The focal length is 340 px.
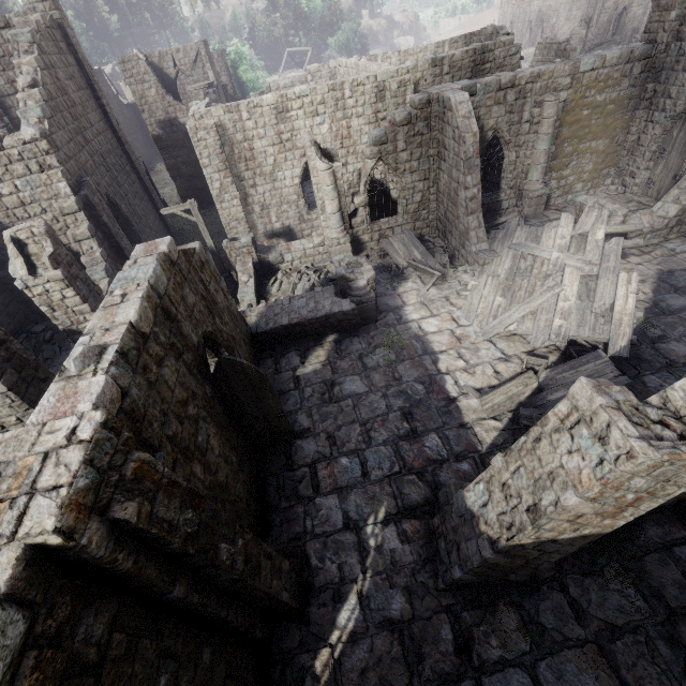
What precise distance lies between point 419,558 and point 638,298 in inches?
461

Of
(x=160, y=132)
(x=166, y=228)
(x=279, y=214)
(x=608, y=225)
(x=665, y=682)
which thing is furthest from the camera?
(x=160, y=132)

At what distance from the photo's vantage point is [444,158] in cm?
1461

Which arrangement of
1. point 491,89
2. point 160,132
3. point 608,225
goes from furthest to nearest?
1. point 160,132
2. point 491,89
3. point 608,225

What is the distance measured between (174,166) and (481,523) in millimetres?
32973

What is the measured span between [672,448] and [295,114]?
18.6 meters

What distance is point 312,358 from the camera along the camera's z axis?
12.5 m

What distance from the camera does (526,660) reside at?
6.02 metres

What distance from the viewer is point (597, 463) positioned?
4582 mm

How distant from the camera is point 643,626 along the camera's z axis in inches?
241

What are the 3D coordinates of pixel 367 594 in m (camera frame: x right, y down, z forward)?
(0.50, 5.17, 7.06)

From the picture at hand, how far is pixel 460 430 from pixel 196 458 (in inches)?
266

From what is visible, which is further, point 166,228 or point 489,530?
point 166,228

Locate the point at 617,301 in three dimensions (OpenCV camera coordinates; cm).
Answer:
(833, -125, 1039)

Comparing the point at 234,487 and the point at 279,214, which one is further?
the point at 279,214

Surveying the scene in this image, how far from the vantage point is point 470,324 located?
41.0 feet

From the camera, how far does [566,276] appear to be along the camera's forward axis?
11.7 meters

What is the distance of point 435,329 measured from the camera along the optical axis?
12.6m

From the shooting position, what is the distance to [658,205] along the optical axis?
1420 centimetres

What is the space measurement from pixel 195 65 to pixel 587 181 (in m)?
31.4

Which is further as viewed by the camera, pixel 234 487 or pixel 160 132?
pixel 160 132

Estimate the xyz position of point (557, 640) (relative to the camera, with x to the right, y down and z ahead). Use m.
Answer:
(3.85, 5.34, 6.15)

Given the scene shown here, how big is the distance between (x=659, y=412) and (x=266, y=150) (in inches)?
720
